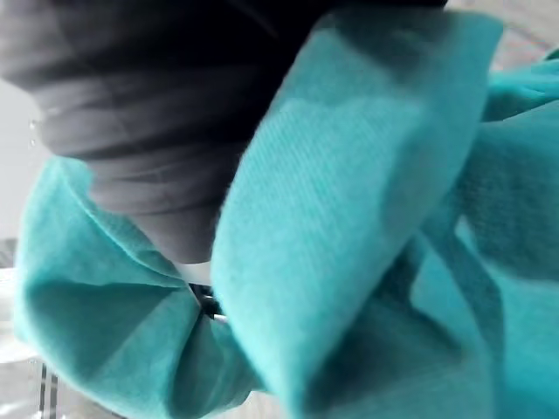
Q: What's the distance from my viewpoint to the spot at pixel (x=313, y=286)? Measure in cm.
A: Around 4 cm
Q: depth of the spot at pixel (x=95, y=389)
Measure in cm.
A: Around 7 cm
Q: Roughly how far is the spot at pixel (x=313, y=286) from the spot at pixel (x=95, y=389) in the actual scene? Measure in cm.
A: Around 7 cm
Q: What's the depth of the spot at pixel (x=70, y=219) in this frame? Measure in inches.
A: Around 3 in
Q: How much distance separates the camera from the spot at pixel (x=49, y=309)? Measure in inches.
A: Around 3 in
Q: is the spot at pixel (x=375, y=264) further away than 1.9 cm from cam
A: Yes
